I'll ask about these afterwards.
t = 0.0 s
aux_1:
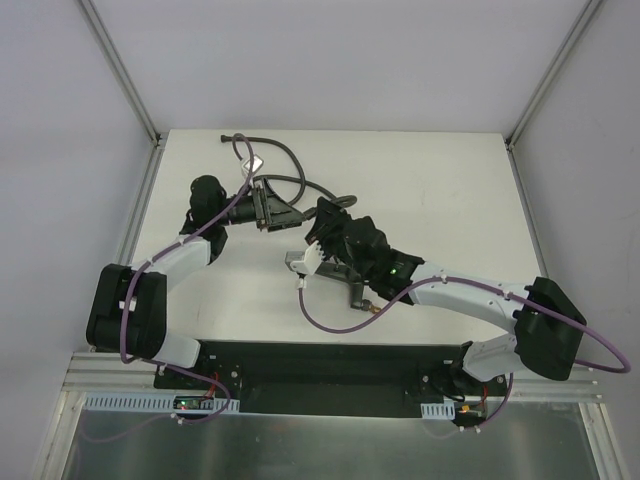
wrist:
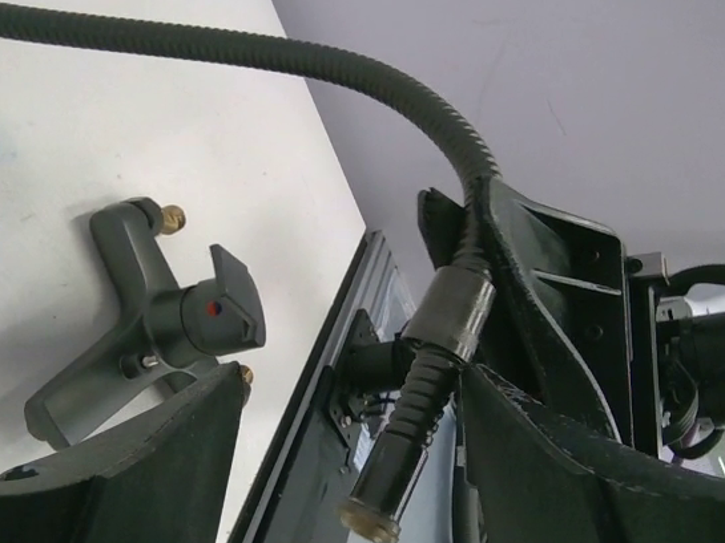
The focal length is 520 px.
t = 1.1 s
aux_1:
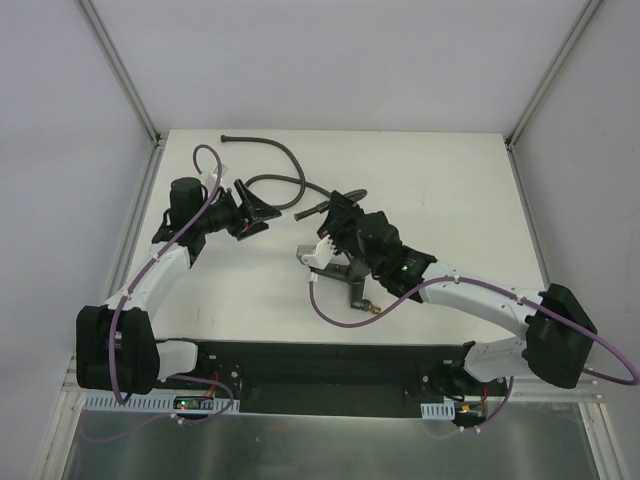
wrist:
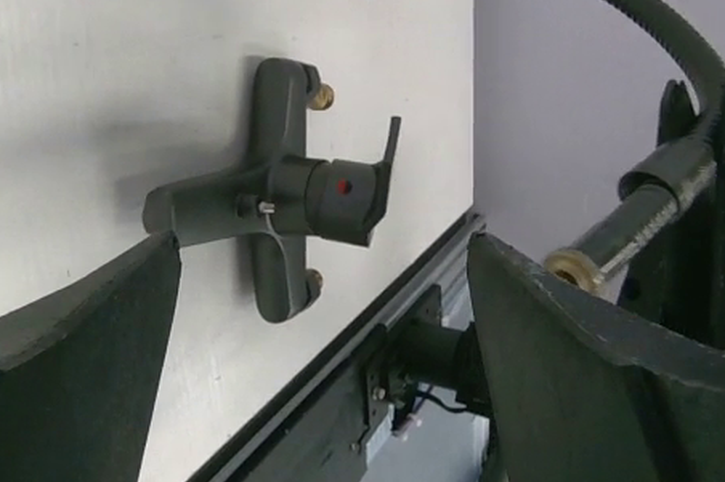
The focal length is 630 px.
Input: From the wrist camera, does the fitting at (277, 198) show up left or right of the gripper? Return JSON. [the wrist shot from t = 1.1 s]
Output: {"answer": "left"}
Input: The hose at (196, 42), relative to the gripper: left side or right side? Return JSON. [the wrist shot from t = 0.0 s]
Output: {"answer": "left"}
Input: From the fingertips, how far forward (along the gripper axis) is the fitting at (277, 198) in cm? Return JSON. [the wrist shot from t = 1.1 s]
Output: {"answer_cm": 14.3}
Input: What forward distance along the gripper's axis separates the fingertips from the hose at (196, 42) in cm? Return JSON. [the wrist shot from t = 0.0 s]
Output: {"answer_cm": 11.3}
